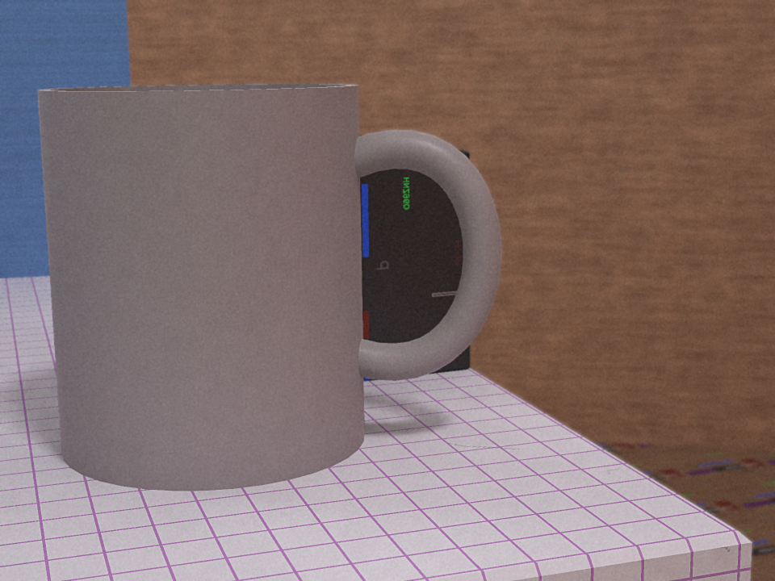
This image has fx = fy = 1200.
estimated depth of pixel (613, 45)	3.01 meters
nearer item, the mug at (229, 277) vs pixel (703, 83)	the mug at (229, 277)
pixel (774, 319) distance to camera	3.05 meters
Euclidean the mug at (229, 277)–pixel (613, 45)	2.86 meters
pixel (748, 347) depth estimate	3.08 meters
